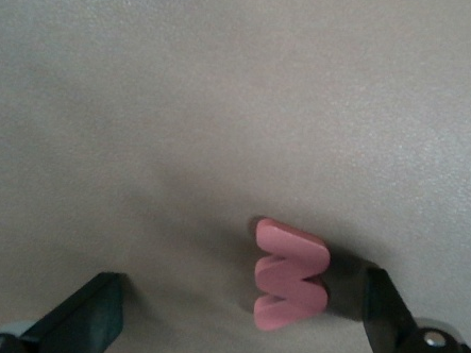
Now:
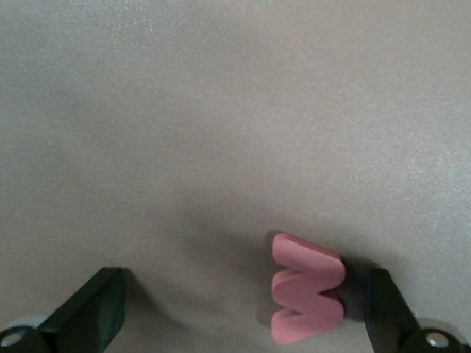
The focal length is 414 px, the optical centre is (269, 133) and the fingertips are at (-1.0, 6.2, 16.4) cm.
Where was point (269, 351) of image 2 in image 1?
[251, 337]
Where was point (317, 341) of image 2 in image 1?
[300, 327]
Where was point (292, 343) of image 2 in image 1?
[275, 329]
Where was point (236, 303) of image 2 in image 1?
[218, 289]
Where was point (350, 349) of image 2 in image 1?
[332, 333]
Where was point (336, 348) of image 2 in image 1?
[318, 332]
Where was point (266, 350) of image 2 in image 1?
[248, 336]
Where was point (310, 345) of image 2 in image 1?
[293, 330]
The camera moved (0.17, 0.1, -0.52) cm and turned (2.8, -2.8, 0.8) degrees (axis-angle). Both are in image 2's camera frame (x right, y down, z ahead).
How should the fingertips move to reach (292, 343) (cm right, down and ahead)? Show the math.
Match in image 1: (275, 329)
Lens distortion: small, but the shift is too small to rely on once the turn is undone
Depth by eye ≈ 14.5 cm
Right of the camera = (x − centre x) × depth / focal length = (292 − 269) × 14.5 / 414 = 0.8 cm
Down from the camera = (y − centre y) × depth / focal length = (343 − 133) × 14.5 / 414 = 7.4 cm
From the fingertips = (right, down, depth) − fingertips = (0.8, 7.4, 14.5) − (-1.0, 6.2, 16.4) = (1.8, 1.2, -1.9) cm
Between the fingers? maybe
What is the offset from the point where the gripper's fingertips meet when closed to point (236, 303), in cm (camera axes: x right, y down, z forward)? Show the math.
Match in image 1: (218, 289)
Lens distortion: small
With the camera's turn undone = (218, 289) rotated by (-2.8, 2.8, -0.8) degrees = (240, 312)
Parallax in y = 312 − 303 = 9 px, too small to triangulate
Depth by eye ≈ 14.3 cm
Right of the camera = (x − centre x) × depth / focal length = (236 − 269) × 14.3 / 414 = -1.1 cm
Down from the camera = (y − centre y) × depth / focal length = (303 − 133) × 14.3 / 414 = 5.9 cm
From the fingertips = (right, down, depth) − fingertips = (-1.1, 5.9, 14.3) − (-1.0, 6.2, 16.4) = (-0.1, -0.3, -2.1) cm
Between the fingers? yes
